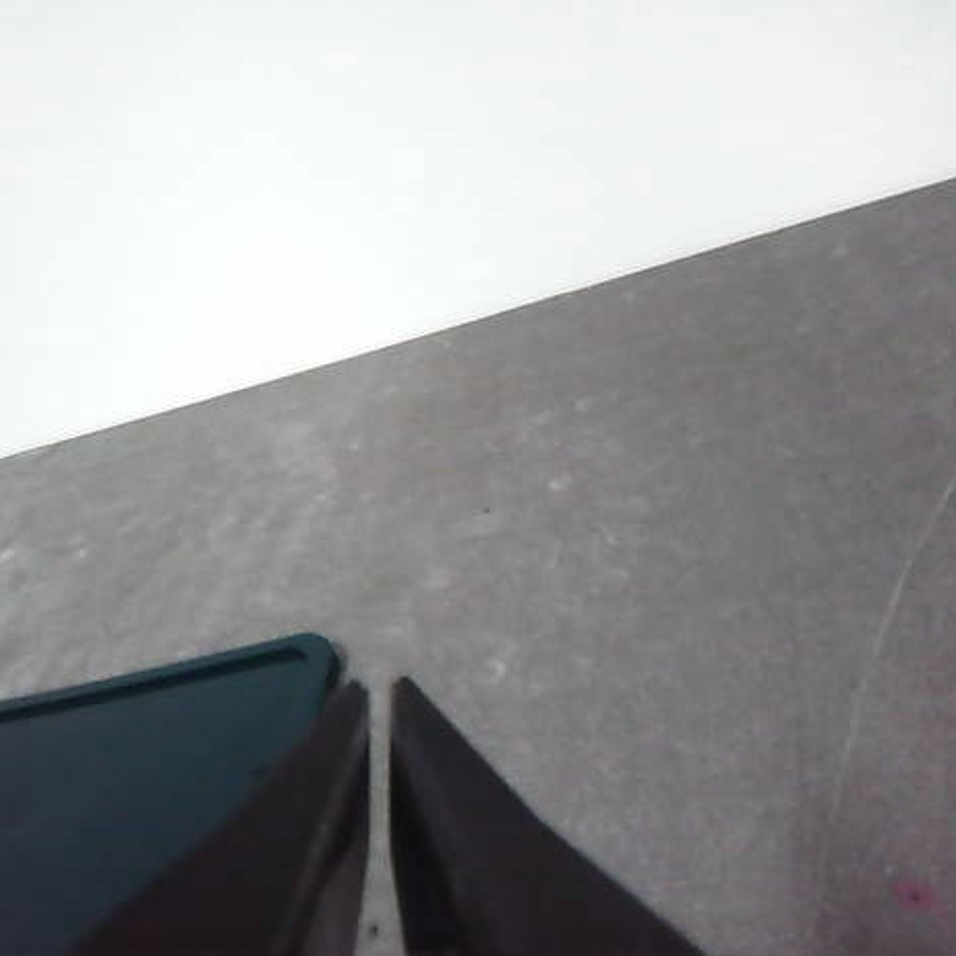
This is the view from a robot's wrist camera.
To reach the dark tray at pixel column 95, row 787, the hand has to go left.
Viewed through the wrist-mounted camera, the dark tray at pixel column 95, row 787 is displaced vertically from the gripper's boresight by 199 mm down.
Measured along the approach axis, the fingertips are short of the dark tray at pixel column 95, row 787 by 230 mm.
